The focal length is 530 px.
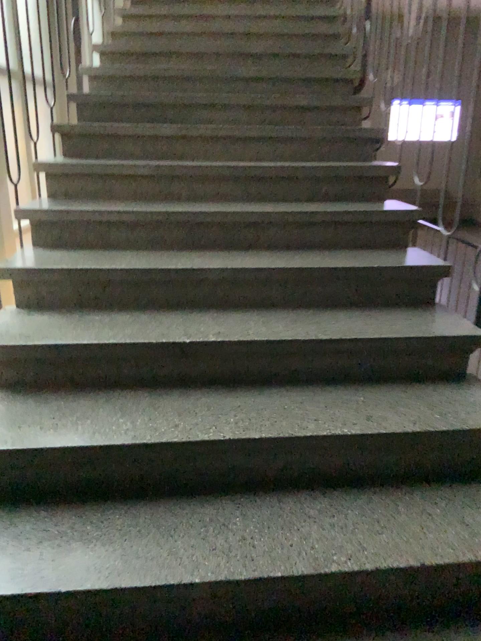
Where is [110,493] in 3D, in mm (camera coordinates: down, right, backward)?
(477, -342, -1413)

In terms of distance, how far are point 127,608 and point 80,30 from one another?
340 centimetres

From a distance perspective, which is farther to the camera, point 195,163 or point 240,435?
point 195,163

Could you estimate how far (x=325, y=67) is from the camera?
3320mm

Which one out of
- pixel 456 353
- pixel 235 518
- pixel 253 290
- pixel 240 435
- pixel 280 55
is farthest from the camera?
pixel 280 55

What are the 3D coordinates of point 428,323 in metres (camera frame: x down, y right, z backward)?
(0.03, 0.64, -1.80)

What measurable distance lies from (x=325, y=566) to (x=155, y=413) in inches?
24.0

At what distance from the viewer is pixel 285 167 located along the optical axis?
248 centimetres

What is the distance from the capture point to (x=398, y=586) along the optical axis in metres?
1.27

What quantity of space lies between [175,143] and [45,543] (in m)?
2.00

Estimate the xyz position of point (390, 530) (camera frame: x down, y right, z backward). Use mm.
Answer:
(526, 366, -1291)

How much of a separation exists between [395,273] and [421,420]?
63cm

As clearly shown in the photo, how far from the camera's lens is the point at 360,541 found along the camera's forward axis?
4.13 ft

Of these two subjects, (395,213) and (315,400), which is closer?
(315,400)

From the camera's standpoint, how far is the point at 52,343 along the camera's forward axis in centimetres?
163

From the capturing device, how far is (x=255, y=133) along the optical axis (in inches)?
110

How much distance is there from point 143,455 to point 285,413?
42 cm

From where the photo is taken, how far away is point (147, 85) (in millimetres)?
3205

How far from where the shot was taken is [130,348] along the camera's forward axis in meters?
1.65

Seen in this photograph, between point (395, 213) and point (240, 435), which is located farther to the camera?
point (395, 213)

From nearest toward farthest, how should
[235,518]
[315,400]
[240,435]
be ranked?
[235,518] → [240,435] → [315,400]

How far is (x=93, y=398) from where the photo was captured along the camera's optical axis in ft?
5.26

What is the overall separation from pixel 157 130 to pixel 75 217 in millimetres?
906
